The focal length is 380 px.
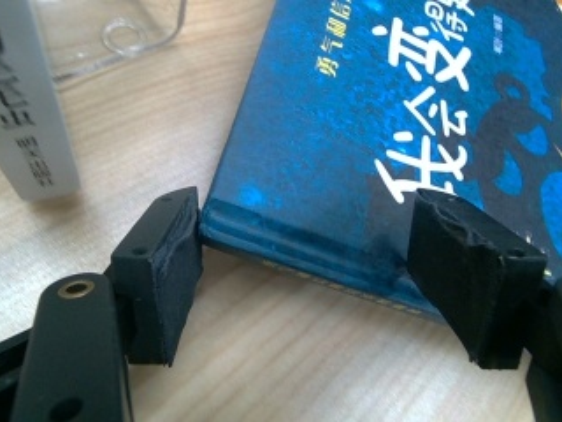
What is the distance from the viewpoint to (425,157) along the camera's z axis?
12.5 centimetres

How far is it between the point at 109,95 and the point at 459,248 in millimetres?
116

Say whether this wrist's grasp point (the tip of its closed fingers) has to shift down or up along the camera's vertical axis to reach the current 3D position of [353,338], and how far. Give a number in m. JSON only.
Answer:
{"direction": "down", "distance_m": 0.040}

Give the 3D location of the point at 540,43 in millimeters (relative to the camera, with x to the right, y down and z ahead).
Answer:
(121, -78, 180)

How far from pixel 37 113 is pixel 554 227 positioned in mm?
153

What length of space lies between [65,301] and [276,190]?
5.5 cm

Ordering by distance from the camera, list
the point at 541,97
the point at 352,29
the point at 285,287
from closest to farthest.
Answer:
the point at 285,287, the point at 352,29, the point at 541,97

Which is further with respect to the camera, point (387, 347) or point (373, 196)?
point (387, 347)

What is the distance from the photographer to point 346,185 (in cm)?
10.7

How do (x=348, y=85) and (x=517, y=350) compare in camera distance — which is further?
(x=348, y=85)

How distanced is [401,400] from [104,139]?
0.128 m

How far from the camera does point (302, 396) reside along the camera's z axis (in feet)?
0.375

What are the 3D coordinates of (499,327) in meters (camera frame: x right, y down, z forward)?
(0.040, 0.022, 0.071)

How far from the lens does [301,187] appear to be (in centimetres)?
10.1

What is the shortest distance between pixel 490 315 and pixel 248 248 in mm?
53

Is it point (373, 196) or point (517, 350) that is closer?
point (517, 350)

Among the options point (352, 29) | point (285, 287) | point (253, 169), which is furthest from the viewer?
point (352, 29)

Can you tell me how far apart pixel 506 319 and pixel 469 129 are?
0.297ft

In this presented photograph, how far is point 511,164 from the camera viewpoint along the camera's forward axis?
139 millimetres

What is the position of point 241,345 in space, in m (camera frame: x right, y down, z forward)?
(-0.012, 0.040, 0.114)

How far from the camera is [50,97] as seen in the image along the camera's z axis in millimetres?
70

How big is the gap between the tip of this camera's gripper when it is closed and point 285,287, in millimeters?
26

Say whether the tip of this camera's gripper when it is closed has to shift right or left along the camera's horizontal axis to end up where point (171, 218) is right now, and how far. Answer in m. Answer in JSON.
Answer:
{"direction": "left", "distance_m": 0.030}

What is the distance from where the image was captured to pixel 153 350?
0.232ft

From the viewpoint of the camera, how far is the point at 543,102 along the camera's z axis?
166 mm

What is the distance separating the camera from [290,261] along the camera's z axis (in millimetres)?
95

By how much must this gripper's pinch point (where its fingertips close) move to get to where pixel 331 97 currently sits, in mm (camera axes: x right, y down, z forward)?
(10, -38, 11)
